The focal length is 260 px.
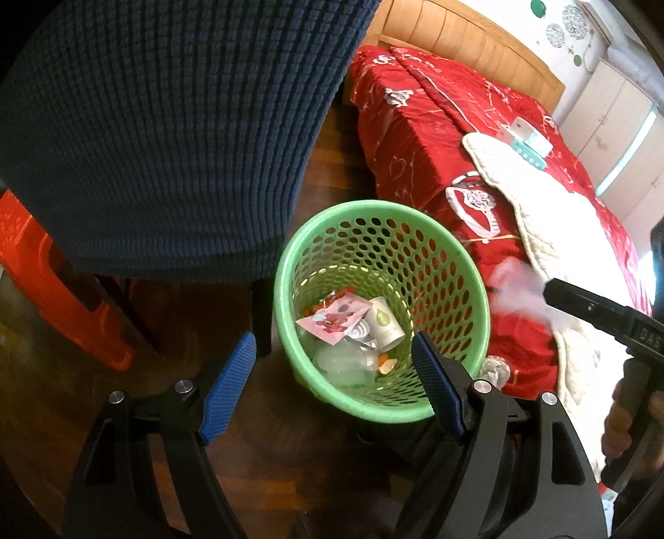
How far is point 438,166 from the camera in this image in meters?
0.479

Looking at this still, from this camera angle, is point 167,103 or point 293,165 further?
point 293,165

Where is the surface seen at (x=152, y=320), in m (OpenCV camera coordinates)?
(-0.510, 0.149, 0.578)

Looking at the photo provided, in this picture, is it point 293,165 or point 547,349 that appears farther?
point 547,349

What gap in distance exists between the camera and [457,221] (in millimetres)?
410

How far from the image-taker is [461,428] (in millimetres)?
58

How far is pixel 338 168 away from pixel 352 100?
39.8cm

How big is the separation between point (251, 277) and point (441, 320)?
0.288 m

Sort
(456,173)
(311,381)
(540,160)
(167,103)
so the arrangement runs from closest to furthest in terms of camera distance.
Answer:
(167,103) → (311,381) → (456,173) → (540,160)

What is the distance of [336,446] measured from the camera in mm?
531

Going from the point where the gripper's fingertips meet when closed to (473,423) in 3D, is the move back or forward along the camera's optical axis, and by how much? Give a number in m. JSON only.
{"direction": "back", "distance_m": 0.072}

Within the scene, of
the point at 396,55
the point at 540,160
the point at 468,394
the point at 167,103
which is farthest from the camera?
the point at 396,55

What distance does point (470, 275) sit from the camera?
0.319m

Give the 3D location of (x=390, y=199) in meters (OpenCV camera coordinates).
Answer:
(0.157, -0.190, 0.681)

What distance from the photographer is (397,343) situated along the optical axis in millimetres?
442

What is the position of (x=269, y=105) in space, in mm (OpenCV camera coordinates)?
(-39, -97, 128)

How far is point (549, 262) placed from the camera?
0.926 ft

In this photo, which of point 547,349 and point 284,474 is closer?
point 547,349

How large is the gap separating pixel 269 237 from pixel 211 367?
7.95 inches

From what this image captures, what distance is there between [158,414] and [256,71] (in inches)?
6.32

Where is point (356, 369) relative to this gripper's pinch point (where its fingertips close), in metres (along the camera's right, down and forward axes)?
(0.038, 0.140, 0.284)

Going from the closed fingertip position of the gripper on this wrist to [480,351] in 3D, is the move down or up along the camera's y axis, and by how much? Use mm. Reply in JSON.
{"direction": "down", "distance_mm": 67}

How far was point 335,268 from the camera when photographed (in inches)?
17.43

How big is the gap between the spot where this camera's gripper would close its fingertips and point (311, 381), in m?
0.105

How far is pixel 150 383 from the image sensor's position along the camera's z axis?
1.619 ft

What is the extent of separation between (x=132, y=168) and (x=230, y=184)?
85 mm

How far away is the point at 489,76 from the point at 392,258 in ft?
6.133
